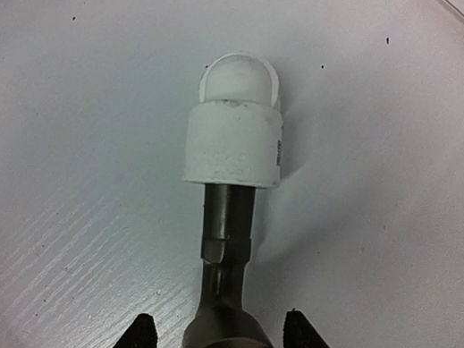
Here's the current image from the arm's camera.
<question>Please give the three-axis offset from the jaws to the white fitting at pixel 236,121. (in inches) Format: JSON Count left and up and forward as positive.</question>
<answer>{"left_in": -0.1, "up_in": 2.1, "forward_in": 1.8}</answer>
